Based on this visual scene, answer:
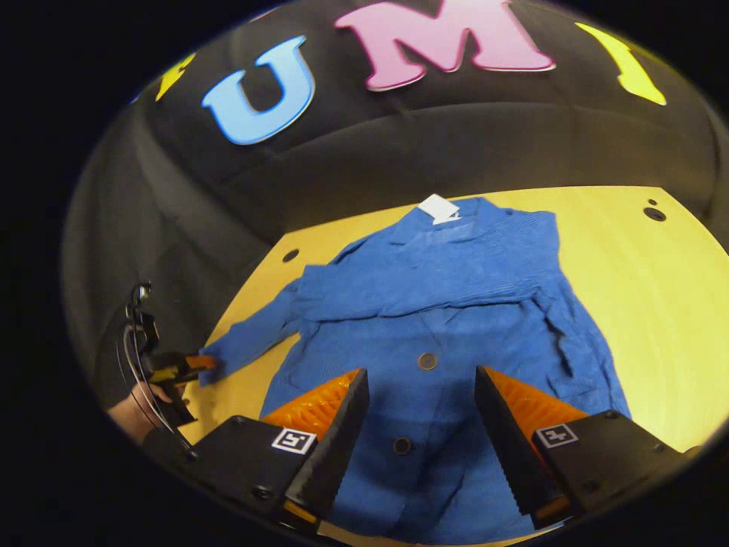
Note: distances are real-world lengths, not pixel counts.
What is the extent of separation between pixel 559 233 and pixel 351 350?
394mm

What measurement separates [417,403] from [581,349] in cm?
18.3

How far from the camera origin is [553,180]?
0.387 m

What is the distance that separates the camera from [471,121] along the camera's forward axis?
0.356 metres

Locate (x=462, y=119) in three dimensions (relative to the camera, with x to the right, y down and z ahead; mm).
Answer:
(173, -350, 360)

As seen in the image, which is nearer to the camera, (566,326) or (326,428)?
(326,428)

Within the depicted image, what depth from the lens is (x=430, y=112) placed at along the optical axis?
1.208ft

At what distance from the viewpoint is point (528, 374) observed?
0.183 meters

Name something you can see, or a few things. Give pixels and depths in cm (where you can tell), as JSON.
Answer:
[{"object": "yellow table", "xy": [669, 304]}, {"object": "blue jacket", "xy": [456, 304], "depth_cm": 28.7}]

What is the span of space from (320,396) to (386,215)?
54.7cm

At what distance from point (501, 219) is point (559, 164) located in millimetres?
238

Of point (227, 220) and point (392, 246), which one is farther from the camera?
point (227, 220)

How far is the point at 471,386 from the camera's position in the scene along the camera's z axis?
203 millimetres

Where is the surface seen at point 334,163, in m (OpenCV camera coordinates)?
(-0.085, -0.300, 0.536)

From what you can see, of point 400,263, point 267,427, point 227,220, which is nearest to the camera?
point 267,427

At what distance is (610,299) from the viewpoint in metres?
0.185

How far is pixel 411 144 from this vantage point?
0.445m

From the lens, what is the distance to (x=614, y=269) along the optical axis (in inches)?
8.10
